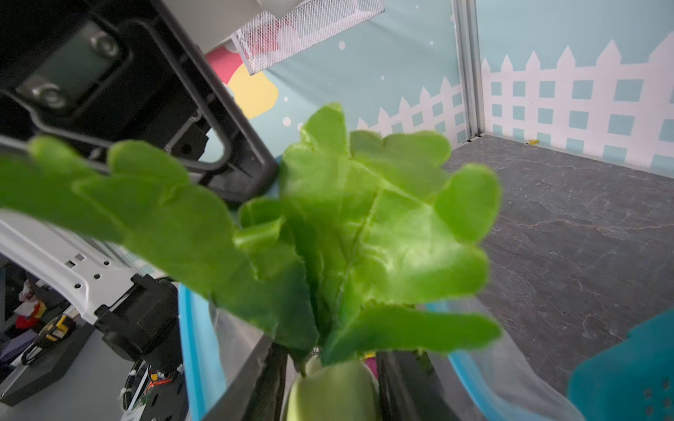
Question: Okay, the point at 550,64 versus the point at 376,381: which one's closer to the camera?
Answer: the point at 376,381

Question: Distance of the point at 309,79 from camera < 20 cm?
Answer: nope

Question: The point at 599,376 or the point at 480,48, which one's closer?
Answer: the point at 599,376

